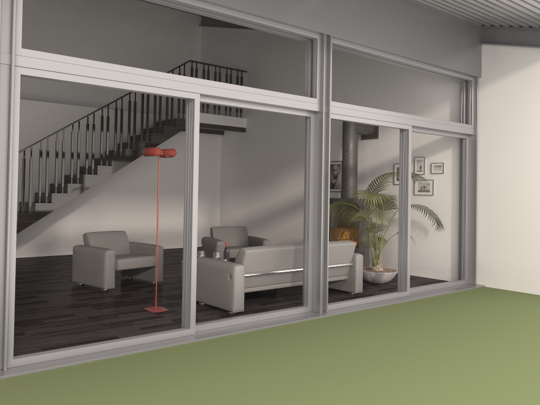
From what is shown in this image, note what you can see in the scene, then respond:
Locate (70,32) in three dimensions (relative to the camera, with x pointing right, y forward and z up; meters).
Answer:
(-4.37, 11.85, 3.72)

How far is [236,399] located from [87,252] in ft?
14.7

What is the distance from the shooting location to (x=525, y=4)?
20.0 feet

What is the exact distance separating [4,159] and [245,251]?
9.00ft

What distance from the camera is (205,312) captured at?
19.7 ft

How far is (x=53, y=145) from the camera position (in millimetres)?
10724

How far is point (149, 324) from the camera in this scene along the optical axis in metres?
5.44

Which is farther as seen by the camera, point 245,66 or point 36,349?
point 245,66

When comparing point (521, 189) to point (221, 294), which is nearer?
point (221, 294)

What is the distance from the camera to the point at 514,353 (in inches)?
183

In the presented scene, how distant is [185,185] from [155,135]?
248 inches

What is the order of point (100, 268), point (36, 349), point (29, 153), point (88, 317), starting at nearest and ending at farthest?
point (36, 349) < point (88, 317) < point (100, 268) < point (29, 153)

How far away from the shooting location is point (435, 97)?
8584 millimetres

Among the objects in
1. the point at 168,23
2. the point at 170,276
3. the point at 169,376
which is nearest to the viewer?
the point at 169,376

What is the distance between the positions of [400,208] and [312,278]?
1791 millimetres

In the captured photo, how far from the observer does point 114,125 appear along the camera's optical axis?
11506 millimetres

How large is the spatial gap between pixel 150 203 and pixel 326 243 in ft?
22.7

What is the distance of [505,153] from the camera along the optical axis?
771 centimetres

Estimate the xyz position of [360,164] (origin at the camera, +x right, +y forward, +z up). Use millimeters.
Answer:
(1638, 9801, 695)

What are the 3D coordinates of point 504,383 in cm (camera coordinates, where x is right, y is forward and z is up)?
(166, 390, -128)

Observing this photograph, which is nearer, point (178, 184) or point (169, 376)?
point (169, 376)

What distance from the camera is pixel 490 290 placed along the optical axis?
25.2 feet

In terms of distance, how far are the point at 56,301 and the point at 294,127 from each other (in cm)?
620
